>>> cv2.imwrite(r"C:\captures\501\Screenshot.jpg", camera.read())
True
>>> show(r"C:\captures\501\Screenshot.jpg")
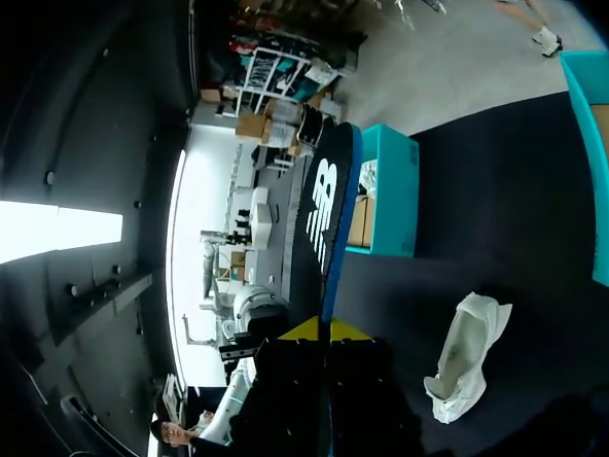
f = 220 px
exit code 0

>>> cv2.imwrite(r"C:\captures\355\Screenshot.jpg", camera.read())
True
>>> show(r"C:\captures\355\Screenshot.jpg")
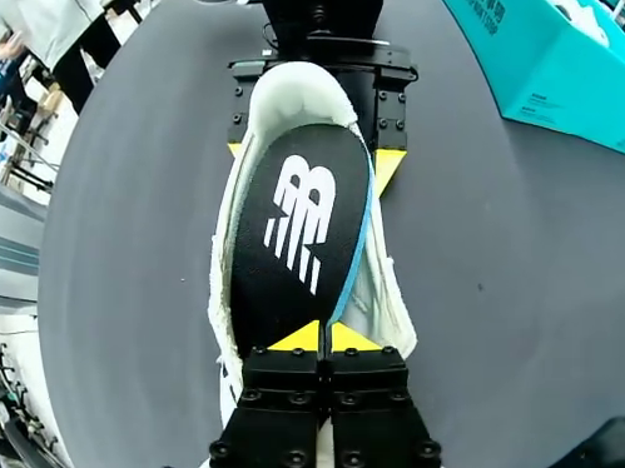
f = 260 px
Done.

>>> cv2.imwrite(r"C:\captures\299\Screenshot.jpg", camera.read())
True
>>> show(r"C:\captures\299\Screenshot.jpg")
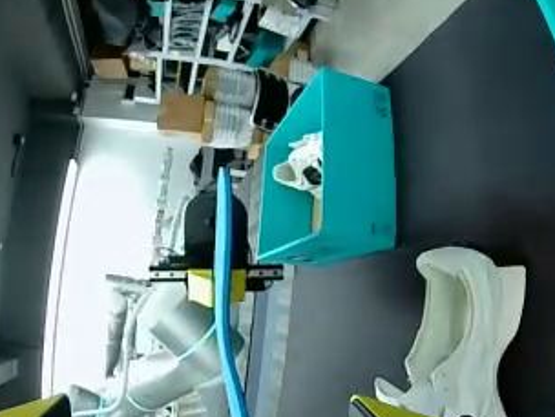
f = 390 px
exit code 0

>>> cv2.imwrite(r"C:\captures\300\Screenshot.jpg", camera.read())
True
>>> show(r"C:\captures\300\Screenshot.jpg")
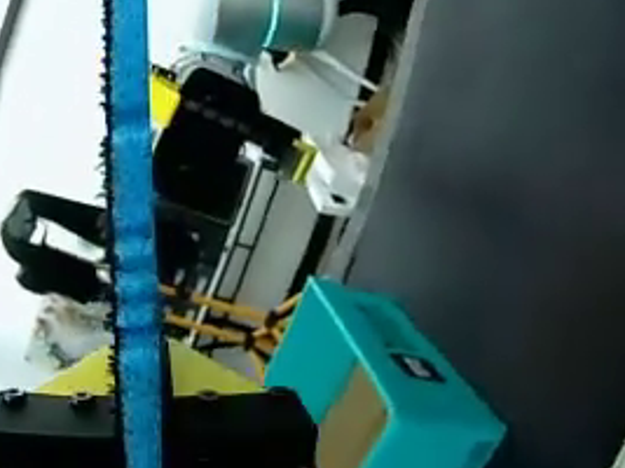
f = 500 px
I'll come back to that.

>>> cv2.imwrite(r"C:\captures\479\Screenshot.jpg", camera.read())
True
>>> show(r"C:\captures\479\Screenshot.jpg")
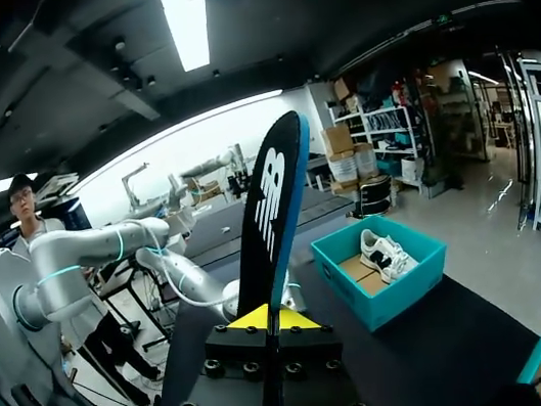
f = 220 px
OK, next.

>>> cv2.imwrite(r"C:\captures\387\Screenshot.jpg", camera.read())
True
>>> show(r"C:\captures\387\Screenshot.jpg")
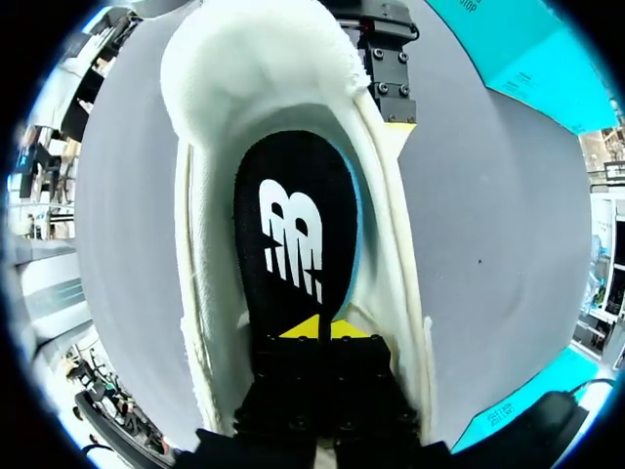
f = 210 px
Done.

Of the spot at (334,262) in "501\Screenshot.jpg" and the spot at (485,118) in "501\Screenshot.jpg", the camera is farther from the spot at (485,118) in "501\Screenshot.jpg".
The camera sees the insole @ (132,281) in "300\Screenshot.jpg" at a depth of 7.2 centimeters.
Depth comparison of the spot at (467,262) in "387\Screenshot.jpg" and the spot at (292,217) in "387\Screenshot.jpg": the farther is the spot at (467,262) in "387\Screenshot.jpg".
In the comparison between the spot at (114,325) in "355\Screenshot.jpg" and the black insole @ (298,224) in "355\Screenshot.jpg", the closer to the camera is the black insole @ (298,224) in "355\Screenshot.jpg".
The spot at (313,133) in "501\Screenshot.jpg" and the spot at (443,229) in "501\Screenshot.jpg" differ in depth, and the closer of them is the spot at (443,229) in "501\Screenshot.jpg".
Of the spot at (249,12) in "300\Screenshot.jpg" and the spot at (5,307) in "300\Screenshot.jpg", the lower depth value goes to the spot at (249,12) in "300\Screenshot.jpg".
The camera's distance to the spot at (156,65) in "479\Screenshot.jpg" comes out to 269.3 centimeters.
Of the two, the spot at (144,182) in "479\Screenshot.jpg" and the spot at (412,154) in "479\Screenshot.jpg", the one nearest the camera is the spot at (412,154) in "479\Screenshot.jpg".
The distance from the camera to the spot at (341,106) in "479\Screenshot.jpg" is 450.3 centimeters.
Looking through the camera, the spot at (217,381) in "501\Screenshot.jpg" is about 431.3 centimeters away.
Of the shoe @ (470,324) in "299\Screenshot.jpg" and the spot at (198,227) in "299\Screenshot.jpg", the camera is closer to the shoe @ (470,324) in "299\Screenshot.jpg".
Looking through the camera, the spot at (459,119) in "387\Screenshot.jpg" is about 12.1 centimeters away.
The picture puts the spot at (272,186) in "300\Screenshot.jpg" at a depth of 322.7 centimeters.
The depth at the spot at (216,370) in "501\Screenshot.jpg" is 432.1 centimeters.
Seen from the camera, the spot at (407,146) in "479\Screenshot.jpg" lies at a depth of 286.0 centimeters.
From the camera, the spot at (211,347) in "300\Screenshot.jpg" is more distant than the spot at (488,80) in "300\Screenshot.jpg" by 239.6 centimeters.
